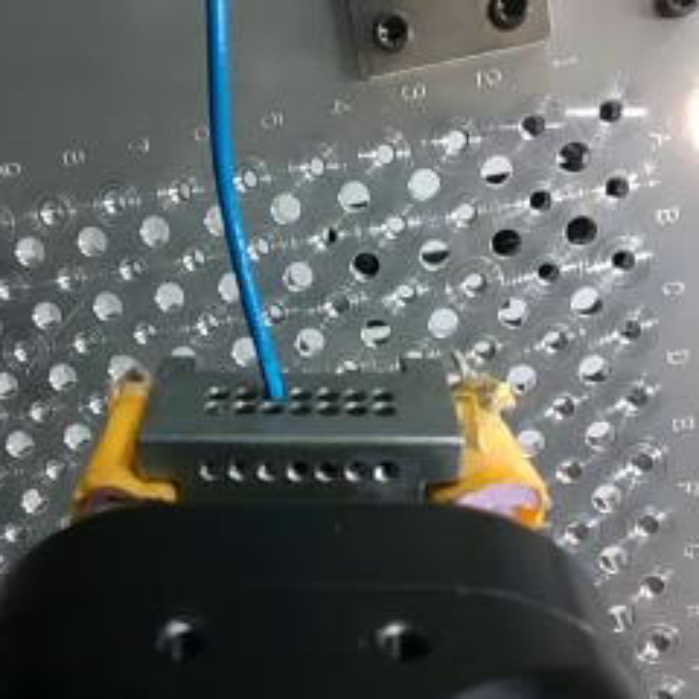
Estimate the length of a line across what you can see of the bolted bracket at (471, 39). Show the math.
Actual size ≈ 5.5 cm
Edge pixels: (350, 39), (543, 39)
Apparent size = 543 - 350 = 193 px
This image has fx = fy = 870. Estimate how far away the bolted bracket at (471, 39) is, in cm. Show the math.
Depth = focal length · actual size / apparent size = 870 · 5.5 / 193 = 24.8 cm
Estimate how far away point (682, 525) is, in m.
0.281
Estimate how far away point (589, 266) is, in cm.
26.5
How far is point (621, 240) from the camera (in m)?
0.262
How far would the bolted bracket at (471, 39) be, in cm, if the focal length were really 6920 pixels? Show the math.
Depth = focal length · actual size / apparent size = 6920 · 5.5 / 193 = 197.2 cm
